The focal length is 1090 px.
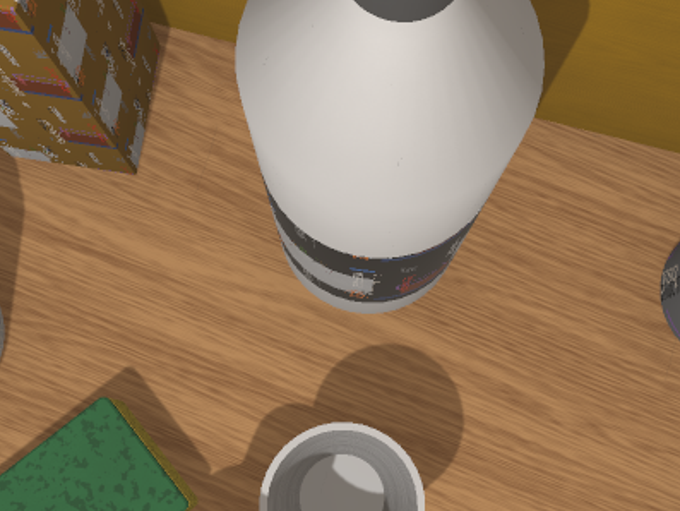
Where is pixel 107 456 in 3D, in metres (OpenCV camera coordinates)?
(-0.103, 0.089, 0.482)

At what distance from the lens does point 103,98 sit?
462 mm

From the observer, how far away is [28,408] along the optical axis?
52.5 centimetres

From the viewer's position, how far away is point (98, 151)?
0.508 m

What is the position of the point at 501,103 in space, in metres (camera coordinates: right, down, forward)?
(0.043, -0.040, 0.291)

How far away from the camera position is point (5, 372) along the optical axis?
52.8 centimetres

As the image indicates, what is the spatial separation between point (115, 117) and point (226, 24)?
8.3 cm

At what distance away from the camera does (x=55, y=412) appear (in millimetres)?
524

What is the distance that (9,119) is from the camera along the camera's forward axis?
475 millimetres

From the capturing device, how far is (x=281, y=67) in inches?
11.30

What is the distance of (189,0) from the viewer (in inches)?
20.35

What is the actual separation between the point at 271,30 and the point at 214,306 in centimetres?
26.1
